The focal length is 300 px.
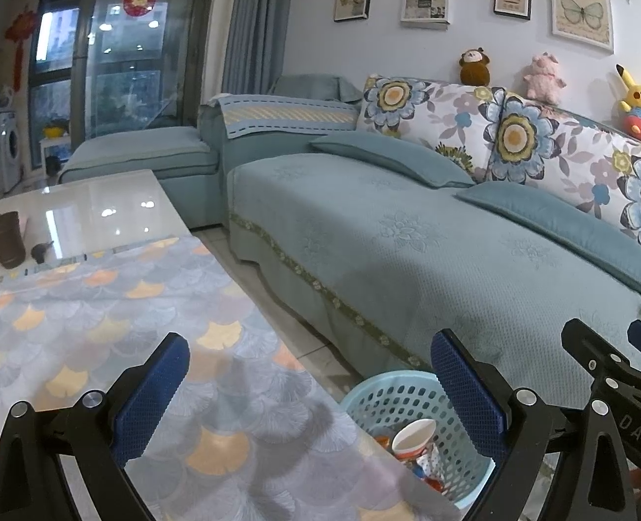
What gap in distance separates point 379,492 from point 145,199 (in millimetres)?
789

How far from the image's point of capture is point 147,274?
1.334 feet

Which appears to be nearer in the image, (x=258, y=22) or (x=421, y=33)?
(x=421, y=33)

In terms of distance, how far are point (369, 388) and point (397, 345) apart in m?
0.174

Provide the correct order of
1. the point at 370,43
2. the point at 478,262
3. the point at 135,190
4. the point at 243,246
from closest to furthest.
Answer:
1. the point at 478,262
2. the point at 135,190
3. the point at 243,246
4. the point at 370,43

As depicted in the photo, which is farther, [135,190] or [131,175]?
[131,175]

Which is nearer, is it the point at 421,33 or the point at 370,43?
the point at 421,33

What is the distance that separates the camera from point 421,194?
2.566ft

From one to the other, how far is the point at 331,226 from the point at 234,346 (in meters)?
0.429

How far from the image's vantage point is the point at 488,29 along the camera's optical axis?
0.915m

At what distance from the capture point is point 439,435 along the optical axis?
46.8 centimetres

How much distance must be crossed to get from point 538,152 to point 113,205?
1.238 meters

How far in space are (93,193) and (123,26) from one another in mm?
1860

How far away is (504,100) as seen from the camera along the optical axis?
0.824m

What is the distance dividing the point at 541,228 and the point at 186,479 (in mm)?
837

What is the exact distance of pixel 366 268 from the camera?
0.630 metres

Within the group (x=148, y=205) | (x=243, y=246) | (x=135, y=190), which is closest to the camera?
(x=148, y=205)

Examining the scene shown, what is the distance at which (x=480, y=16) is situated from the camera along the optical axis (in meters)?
0.912

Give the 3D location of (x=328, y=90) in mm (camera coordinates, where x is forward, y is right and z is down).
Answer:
(1642, 57, -1034)

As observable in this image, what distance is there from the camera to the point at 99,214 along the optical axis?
0.581m

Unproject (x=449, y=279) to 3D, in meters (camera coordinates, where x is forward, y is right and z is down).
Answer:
(0.492, 0.222, 0.034)

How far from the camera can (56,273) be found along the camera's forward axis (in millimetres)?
360

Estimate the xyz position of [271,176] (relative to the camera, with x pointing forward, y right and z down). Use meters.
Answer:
(0.899, -0.149, -0.257)
